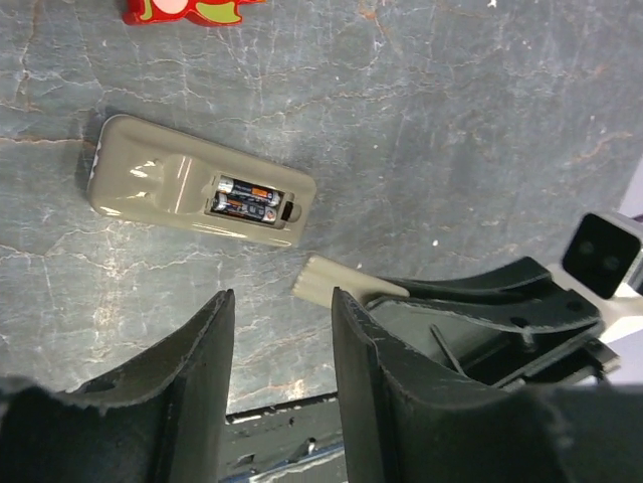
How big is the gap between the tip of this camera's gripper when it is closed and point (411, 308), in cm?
9.0

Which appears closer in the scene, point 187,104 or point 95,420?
point 95,420

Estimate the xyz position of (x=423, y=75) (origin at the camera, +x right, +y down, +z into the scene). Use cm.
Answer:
(7.6, -12.4, 33.0)

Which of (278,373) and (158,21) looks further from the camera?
(278,373)

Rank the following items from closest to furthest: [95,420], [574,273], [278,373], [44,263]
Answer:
[95,420] < [44,263] < [574,273] < [278,373]

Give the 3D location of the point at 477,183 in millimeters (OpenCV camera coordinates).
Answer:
(150, -56, 430)

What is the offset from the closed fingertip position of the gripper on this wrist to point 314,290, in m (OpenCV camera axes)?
(0.010, 0.003, 0.055)

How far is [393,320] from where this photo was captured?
0.218 meters

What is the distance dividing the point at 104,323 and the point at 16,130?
11.1cm

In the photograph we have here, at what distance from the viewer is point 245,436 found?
0.343 metres

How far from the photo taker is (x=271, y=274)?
0.990 ft

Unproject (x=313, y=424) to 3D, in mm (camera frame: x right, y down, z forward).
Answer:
(-8, 167, 396)

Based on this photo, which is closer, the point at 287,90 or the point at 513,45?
the point at 287,90

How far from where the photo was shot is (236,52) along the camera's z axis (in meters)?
0.232

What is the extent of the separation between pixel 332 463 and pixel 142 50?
39.6 centimetres

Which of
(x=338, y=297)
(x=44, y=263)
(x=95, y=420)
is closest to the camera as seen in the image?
(x=95, y=420)

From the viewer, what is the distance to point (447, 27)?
0.329m

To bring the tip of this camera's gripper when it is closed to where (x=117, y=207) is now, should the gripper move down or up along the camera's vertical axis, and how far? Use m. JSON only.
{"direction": "up", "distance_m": 0.036}

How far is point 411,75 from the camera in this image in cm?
32.2

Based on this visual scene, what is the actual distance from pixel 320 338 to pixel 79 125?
9.54 inches

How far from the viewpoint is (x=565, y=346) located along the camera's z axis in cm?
23.6

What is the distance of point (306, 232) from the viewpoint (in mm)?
310

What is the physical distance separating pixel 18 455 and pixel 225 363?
89mm

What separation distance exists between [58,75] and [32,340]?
5.25 inches

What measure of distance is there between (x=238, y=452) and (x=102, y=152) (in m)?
0.262

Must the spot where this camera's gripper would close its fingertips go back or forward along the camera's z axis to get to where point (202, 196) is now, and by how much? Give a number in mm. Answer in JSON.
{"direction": "forward", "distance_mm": 75}

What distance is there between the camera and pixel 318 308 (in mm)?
346
